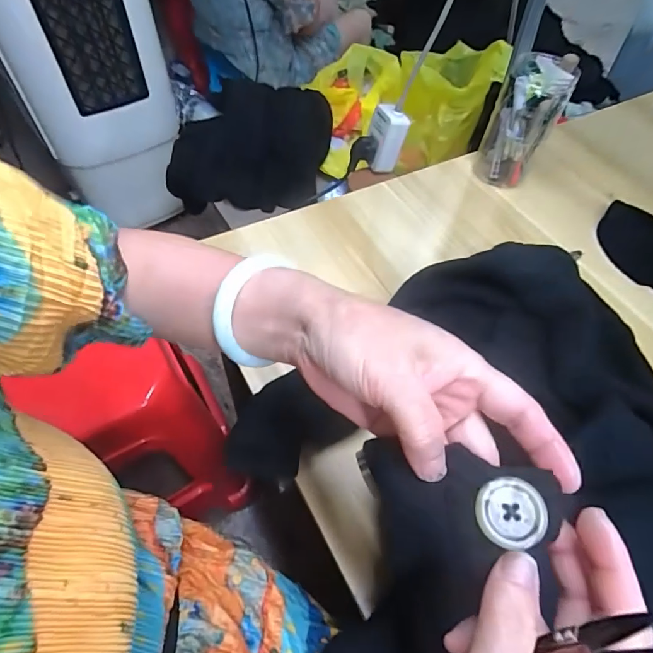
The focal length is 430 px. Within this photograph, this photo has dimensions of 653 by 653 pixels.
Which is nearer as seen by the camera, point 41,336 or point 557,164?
point 41,336

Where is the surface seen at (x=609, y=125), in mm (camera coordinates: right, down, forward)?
(481, -343, 730)

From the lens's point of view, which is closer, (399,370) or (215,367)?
(399,370)

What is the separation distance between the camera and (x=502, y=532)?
16.9 cm

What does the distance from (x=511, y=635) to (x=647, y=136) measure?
83.6 cm

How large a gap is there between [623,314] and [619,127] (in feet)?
1.380

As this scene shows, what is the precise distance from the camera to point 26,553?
182 millimetres

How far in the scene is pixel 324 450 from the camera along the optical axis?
403mm

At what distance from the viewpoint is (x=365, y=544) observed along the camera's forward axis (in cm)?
36.1

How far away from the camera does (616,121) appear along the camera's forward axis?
74.0 cm

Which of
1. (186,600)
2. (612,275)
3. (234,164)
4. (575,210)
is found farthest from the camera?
(234,164)

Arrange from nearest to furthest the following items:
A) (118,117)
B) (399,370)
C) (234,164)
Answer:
(399,370)
(234,164)
(118,117)

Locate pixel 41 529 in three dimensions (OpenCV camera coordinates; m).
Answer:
(-0.127, 0.091, 0.192)

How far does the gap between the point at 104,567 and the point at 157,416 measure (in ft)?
1.532

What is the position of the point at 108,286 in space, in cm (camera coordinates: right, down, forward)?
(-11.2, -2.1, 22.0)

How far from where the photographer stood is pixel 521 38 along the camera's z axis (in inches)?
21.55

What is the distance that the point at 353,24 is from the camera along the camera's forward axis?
60.29 inches

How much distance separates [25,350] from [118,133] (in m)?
1.192

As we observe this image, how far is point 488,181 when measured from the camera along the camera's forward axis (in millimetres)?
632

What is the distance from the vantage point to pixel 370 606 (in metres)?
0.336

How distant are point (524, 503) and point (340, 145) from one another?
0.840 m

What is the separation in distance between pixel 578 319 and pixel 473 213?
23.9cm

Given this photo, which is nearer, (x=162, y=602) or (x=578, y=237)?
(x=162, y=602)
